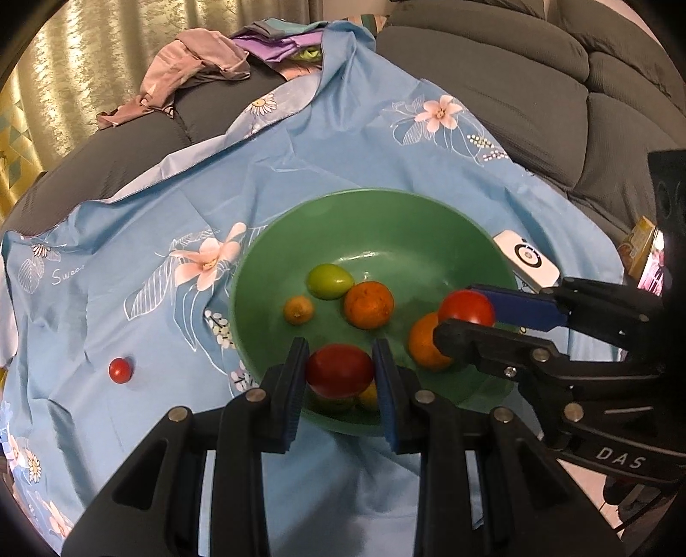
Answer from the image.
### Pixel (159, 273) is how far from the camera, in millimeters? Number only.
247

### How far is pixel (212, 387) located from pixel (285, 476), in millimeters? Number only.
104

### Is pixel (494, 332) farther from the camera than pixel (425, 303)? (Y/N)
N.

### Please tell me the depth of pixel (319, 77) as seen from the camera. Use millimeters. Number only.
469

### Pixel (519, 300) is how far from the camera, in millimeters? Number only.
109

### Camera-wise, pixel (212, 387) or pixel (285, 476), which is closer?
pixel (285, 476)

